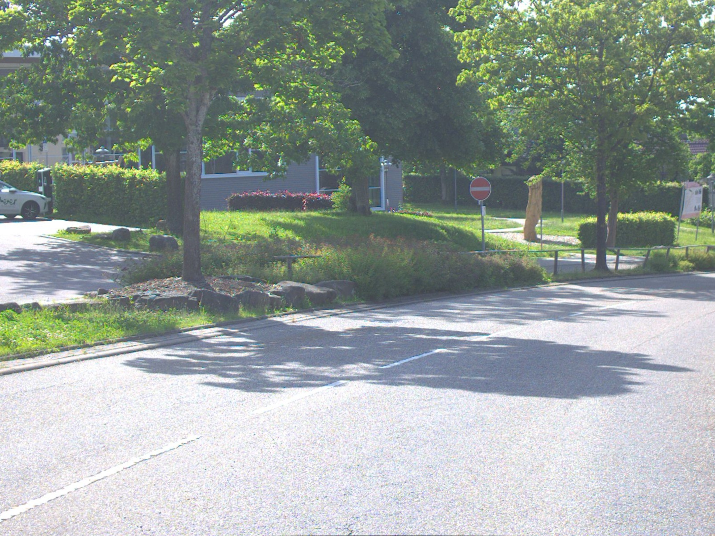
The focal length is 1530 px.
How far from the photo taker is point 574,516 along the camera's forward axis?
8567 mm

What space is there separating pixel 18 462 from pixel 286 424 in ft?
8.70

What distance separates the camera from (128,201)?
178 ft

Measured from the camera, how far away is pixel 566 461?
10.7 metres

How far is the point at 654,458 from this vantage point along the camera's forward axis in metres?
11.0

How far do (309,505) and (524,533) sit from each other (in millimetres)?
1408

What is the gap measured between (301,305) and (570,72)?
1901 cm

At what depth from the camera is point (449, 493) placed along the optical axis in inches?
367

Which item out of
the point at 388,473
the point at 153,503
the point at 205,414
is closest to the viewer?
the point at 153,503

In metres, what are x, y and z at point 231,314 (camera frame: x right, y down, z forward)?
(-2.04, 0.74, 24.77)

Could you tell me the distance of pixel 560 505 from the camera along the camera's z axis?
351 inches

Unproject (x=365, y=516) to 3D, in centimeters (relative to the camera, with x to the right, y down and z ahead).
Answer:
(5, 138, 859)

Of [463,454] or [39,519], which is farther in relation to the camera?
[463,454]

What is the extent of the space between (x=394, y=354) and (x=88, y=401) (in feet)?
20.1

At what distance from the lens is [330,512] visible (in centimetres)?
858

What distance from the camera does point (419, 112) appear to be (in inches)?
2185

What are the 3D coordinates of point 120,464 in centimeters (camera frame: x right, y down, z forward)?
(-161, 132, 1039)

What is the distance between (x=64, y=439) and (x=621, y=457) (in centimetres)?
418

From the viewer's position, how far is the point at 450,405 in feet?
46.2

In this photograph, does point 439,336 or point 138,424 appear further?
point 439,336

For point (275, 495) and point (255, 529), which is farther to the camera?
point (275, 495)

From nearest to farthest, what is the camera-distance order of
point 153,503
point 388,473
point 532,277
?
point 153,503
point 388,473
point 532,277

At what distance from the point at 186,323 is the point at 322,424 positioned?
949 cm
